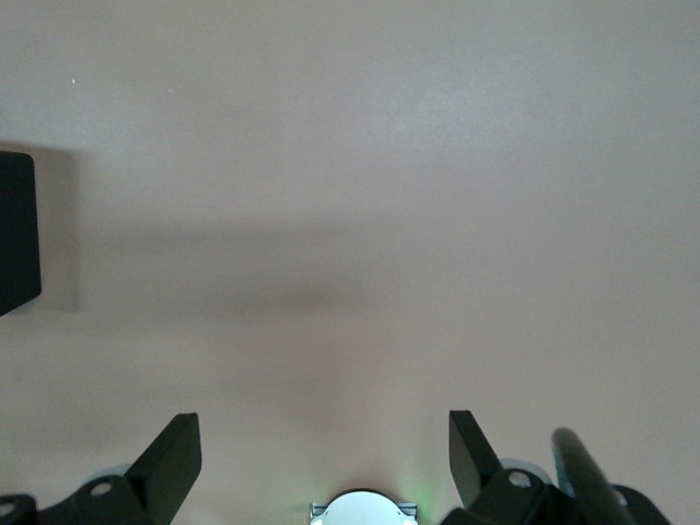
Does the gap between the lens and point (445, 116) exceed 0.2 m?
yes
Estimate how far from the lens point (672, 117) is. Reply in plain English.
Point (672, 117) sits 0.564 m from the camera.
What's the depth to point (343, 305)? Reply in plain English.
Relative to the camera, point (343, 305) sits at a depth of 0.654 m.
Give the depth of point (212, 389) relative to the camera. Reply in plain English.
In this image, the depth of point (212, 389) is roughly 0.704 m.
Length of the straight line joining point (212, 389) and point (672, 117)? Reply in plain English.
A straight line from point (212, 389) to point (672, 117) would be 0.791 m long.
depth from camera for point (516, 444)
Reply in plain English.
The camera is separated from point (516, 444) by 0.697 m.
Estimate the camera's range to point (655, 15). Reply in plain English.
The photo places point (655, 15) at a depth of 0.537 m.
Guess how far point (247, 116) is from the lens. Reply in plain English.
From the viewpoint of this photo, point (247, 116) is 0.594 m away.
